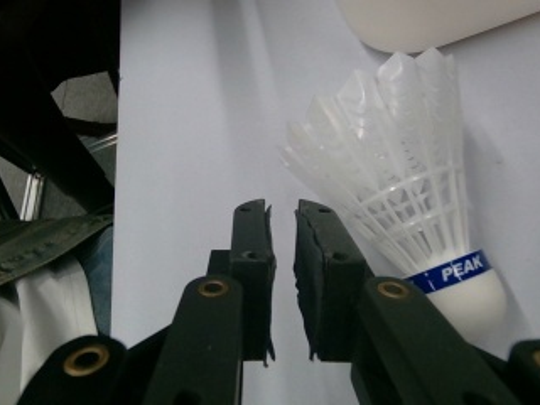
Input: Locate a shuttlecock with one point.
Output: (402,184)
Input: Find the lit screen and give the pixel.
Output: not in the image
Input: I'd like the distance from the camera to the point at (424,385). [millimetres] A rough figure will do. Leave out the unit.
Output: 49
